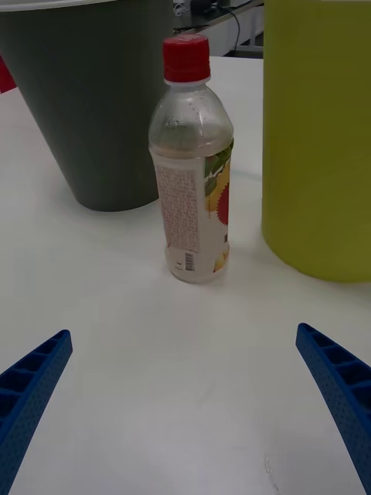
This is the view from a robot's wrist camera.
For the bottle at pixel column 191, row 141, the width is 0.059 meters.
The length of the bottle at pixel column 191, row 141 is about 0.208 meters.
